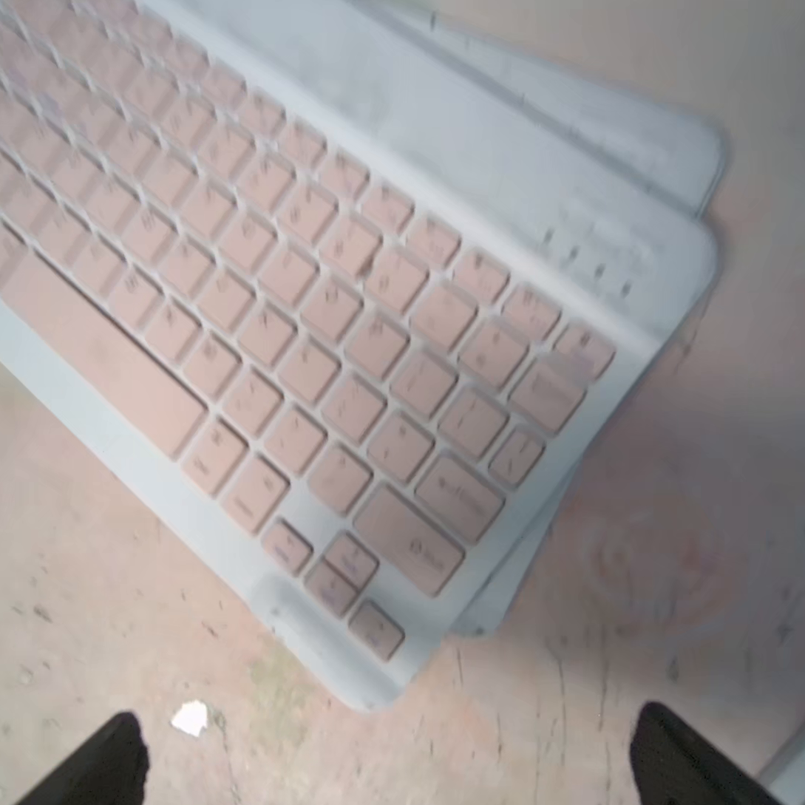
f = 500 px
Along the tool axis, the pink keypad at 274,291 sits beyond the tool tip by 9.7 centimeters.
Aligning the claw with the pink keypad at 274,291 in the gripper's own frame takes 3.3 centimeters to the left and 5.8 centimeters up.
